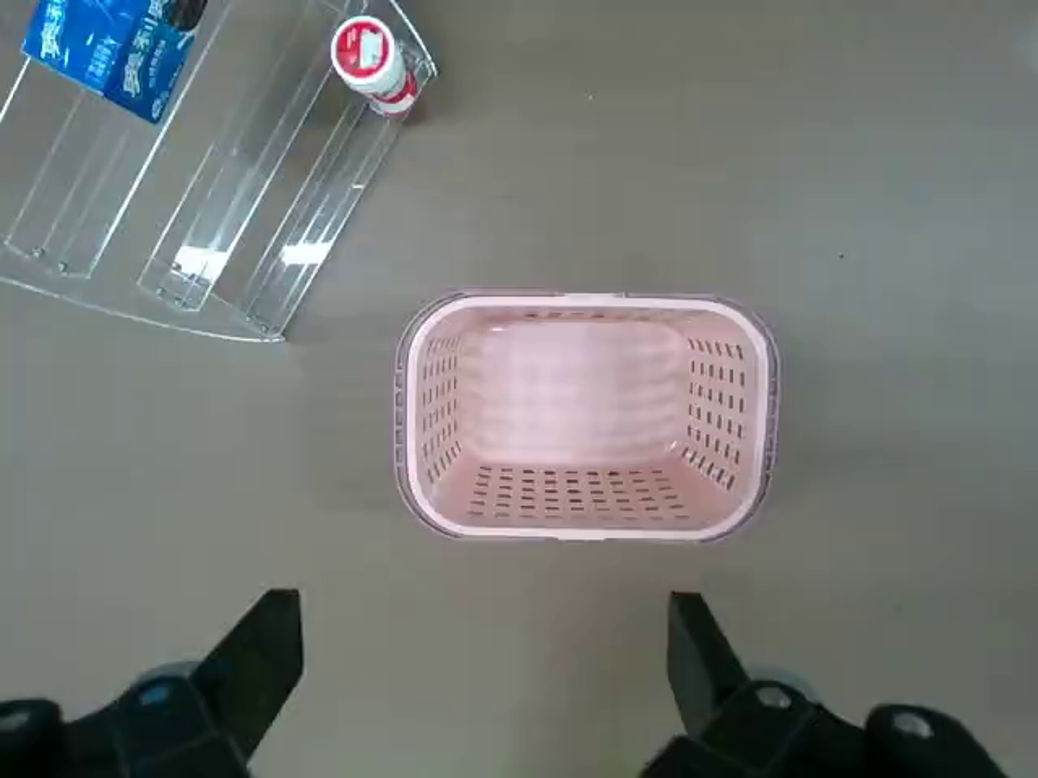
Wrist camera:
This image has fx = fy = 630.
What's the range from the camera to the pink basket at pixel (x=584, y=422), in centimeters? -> 66.7 cm
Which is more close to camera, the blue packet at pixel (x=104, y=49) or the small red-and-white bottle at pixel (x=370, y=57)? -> The blue packet
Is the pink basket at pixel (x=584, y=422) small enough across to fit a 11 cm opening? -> No
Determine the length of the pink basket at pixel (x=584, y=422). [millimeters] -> 301 mm
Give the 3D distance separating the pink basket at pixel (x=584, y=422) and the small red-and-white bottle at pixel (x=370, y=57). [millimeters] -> 391 mm
